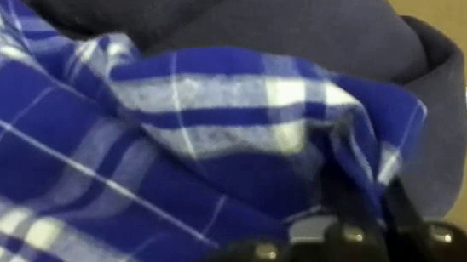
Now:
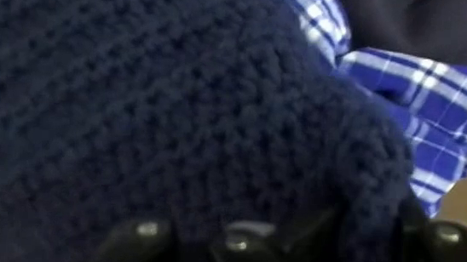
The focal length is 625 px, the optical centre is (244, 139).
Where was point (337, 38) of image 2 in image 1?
hidden
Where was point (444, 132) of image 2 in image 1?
out of view
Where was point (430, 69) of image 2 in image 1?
hidden
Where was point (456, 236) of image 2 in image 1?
on the gripper
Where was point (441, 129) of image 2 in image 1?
out of view
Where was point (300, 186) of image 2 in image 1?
moved
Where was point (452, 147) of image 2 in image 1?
out of view
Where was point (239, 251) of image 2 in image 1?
on the gripper
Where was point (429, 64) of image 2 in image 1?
hidden
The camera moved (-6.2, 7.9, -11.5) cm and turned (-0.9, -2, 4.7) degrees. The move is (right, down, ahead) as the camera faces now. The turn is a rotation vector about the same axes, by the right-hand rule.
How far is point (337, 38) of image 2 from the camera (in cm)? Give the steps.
In image 1: hidden, so can't triangulate
Estimated depth: about 43.6 cm
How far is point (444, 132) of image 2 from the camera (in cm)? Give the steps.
In image 1: out of view, so can't triangulate
Estimated depth: about 49.6 cm
